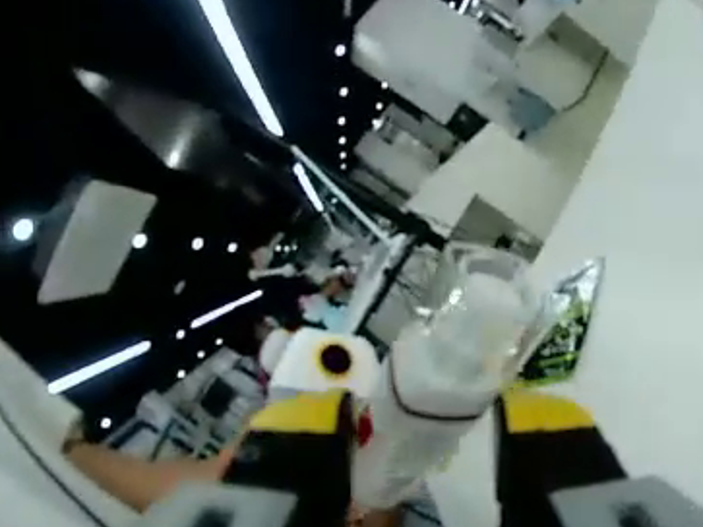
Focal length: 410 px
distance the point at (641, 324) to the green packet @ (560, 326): 13 centimetres
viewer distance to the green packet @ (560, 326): 41 centimetres
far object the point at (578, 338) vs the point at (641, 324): the point at (578, 338)
